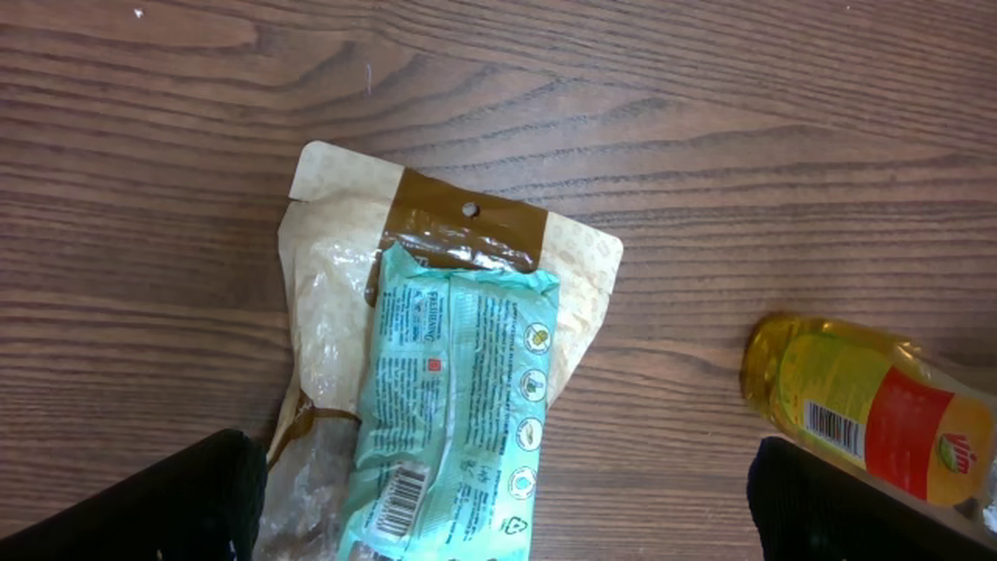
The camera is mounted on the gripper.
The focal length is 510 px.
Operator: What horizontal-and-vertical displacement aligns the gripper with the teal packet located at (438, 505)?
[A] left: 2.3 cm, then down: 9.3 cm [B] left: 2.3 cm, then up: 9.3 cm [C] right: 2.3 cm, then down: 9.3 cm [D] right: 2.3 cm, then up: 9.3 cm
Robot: [A] left: 2.3 cm, then down: 9.3 cm
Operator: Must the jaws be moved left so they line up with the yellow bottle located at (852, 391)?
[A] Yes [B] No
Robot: [B] No
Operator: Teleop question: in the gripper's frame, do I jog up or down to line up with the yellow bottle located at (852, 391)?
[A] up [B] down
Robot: [B] down
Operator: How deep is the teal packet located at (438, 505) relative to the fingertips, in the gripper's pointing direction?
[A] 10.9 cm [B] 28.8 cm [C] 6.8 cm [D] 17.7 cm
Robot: [C] 6.8 cm
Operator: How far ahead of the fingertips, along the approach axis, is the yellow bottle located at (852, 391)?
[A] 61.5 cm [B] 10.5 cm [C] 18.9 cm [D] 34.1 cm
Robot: [B] 10.5 cm
